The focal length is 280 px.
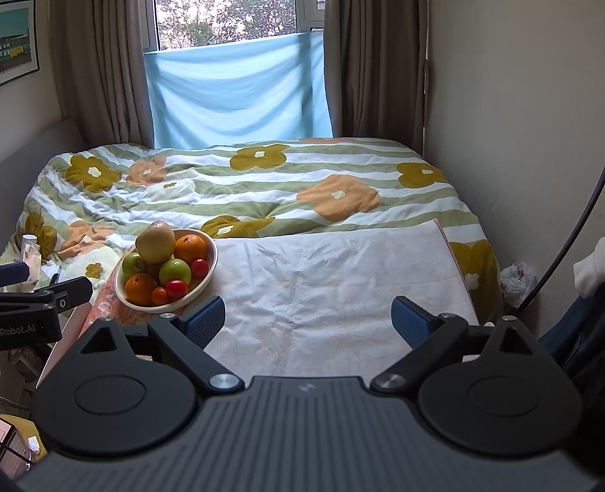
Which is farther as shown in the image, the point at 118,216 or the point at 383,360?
the point at 118,216

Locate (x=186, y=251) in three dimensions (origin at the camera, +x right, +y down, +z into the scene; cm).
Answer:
(-20.1, 3.3, 45.0)

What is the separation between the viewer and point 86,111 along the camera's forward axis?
4.065ft

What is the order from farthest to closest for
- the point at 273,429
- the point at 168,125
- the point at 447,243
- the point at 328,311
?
the point at 168,125 > the point at 447,243 > the point at 328,311 > the point at 273,429

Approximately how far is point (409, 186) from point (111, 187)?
1.333 m

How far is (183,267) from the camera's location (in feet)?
1.368

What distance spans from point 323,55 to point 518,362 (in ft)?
5.413

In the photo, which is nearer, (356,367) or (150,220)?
(356,367)

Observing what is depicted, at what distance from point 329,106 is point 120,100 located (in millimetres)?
1260

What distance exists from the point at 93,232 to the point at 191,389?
1179 mm

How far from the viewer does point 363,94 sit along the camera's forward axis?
4.599 feet

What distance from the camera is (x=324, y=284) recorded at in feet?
1.450

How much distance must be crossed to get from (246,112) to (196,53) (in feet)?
1.649

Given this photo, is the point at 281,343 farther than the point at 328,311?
No

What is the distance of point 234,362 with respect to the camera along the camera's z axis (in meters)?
0.338

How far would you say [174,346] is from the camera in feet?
0.230

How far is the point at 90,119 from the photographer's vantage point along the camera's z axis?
50.30 inches

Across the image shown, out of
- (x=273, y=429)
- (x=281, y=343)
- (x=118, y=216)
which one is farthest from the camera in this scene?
(x=118, y=216)

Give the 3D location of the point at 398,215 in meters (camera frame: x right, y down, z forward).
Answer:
(0.302, -0.055, 0.881)

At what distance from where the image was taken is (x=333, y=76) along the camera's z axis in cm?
136.3

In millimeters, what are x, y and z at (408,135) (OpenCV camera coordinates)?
(607, -568, 1515)

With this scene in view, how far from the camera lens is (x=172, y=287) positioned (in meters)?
0.382

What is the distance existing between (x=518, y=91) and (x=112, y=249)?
4.937 ft
